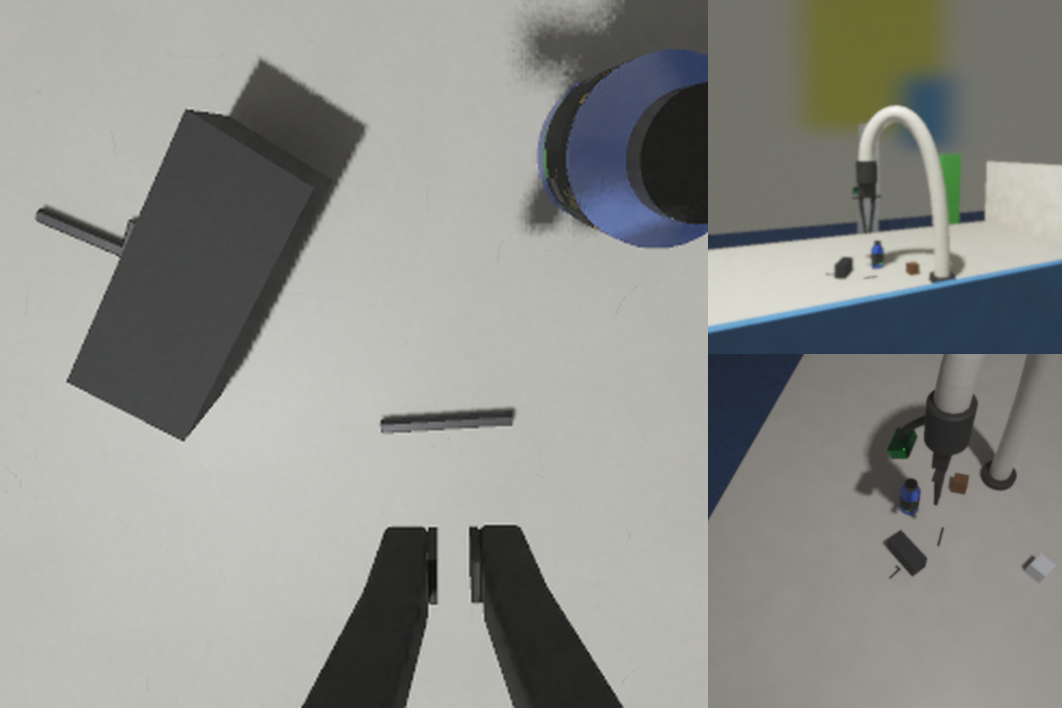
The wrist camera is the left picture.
Must the end effector translate rightward to align with the bottle located at column 655, row 149?
A. Yes
B. No
A.
can u tell if the block located at column 197, row 272 is left or right of gripper
A. right
B. left
B.
Is the hex key located at column 85, row 231 to the gripper's left or to its right?
A. left
B. right
A.
Tell me how far the end effector's fingertips are from the driver bit located at column 446, row 422.
A. 14.6 cm
B. 28.4 cm
A.
Moving forward 4 cm along where it's aimed, does the hand stay short of the block located at column 197, row 272?
A. No
B. Yes
B.
If we only count the gripper's forward direction, how far is the hex key located at column 85, row 231 from the fingertips?
A. 7.1 cm
B. 14.1 cm
C. 27.8 cm
D. 54.9 cm
B.
please estimate depth for the bottle located at column 655, row 149
A. 9.0 cm
B. 16.8 cm
B.
